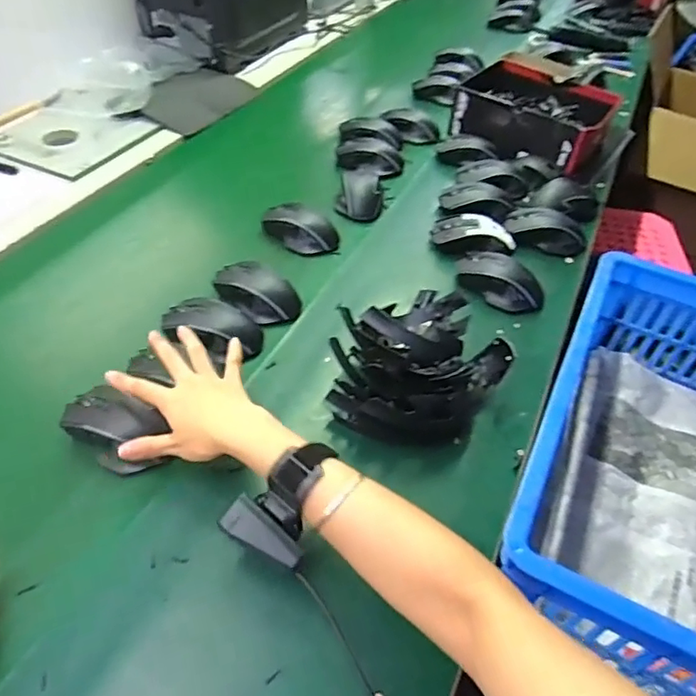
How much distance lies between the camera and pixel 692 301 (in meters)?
0.697

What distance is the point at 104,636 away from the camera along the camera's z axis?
0.431m

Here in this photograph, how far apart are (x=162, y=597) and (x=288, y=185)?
745 mm

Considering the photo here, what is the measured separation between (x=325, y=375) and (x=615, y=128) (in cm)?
86.9

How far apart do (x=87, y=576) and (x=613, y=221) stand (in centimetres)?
137.2

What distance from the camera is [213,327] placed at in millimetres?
620

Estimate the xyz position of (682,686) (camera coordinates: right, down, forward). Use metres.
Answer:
(0.274, 0.276, 0.451)

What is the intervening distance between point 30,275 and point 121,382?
318 millimetres

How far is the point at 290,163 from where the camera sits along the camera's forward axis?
3.385 feet

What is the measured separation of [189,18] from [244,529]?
1.009 meters

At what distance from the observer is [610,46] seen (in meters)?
1.347

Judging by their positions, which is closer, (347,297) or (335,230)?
(347,297)

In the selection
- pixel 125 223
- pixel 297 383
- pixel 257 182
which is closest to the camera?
pixel 297 383

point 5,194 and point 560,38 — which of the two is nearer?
point 5,194

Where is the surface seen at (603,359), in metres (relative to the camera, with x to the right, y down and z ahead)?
(0.355, 0.015, 0.768)

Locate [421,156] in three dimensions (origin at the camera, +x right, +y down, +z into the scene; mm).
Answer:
(129, -332, 966)

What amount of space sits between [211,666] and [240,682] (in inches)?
1.01

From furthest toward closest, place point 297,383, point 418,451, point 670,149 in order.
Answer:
point 670,149 > point 297,383 > point 418,451

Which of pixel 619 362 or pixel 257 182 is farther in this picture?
pixel 257 182

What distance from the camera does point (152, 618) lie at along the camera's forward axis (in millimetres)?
441

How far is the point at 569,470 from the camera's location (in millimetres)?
674

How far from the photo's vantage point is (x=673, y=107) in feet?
6.034

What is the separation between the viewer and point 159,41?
3.714ft
